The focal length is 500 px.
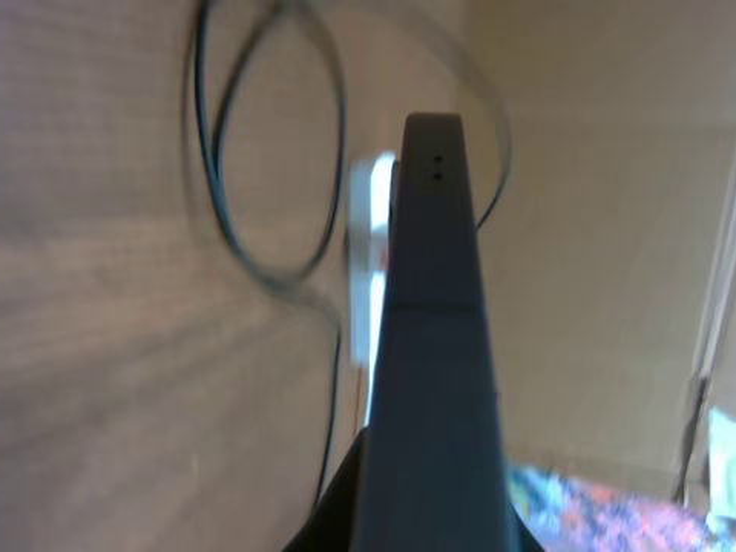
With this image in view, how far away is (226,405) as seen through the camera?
1.056ft

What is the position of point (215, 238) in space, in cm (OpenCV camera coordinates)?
(-8.6, -2.1, 28.9)

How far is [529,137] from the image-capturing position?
77.6 cm

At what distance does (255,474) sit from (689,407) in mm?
703

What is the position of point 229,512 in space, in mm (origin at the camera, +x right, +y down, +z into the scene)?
(-94, 161, 344)

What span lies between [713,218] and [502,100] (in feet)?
1.199

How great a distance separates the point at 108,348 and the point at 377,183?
28.1cm

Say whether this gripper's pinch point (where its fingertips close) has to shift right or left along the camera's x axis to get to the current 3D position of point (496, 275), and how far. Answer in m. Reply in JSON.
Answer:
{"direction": "right", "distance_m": 0.209}

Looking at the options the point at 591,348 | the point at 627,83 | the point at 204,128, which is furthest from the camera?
the point at 591,348

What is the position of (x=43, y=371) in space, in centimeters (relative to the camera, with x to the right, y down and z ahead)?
(-12.7, 3.8, 20.2)

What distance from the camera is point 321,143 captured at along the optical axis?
393 millimetres

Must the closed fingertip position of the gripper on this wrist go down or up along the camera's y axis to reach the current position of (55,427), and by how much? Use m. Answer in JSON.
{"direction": "down", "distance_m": 0.028}

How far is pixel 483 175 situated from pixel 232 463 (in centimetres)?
61.8

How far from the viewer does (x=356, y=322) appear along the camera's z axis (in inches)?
19.78

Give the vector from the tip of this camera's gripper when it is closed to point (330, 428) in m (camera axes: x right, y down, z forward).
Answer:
(-0.041, 0.116, 0.398)

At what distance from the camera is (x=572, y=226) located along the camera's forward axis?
2.526 ft

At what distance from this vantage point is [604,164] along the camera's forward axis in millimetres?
744

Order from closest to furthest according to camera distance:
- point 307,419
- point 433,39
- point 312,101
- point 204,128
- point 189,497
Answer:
point 204,128
point 189,497
point 312,101
point 307,419
point 433,39

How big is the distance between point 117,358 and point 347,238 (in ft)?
0.861

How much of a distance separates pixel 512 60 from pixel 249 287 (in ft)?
2.102

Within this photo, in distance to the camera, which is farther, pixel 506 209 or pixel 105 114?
pixel 506 209

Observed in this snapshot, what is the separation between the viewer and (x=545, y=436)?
2.743ft

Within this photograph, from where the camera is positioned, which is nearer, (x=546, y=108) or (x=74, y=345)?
(x=74, y=345)

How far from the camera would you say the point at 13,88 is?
0.177 meters

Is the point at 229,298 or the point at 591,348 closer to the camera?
the point at 229,298

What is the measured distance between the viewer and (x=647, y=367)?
2.498ft

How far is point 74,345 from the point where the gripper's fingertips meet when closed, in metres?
0.174
